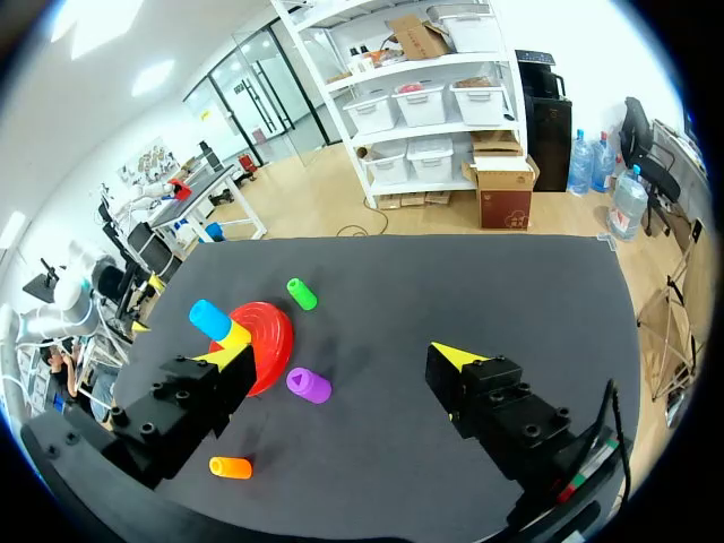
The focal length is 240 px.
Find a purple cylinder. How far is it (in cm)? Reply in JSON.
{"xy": [306, 384], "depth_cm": 23.8}
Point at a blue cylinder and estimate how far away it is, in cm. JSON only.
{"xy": [207, 317], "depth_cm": 29.4}
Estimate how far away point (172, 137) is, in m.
3.229
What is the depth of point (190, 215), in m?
1.546
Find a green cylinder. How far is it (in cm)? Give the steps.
Pixel: (298, 289)
Edges: (289, 280), (314, 308)
Size in the image = √((314 − 289)² + (308 − 280)²) = 38 px
Physical size ≈ 5.9 cm
Depth = focal length × physical size / size in the image = 240 × 5.9 / 38 = 37.3 cm
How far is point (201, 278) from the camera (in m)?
0.595
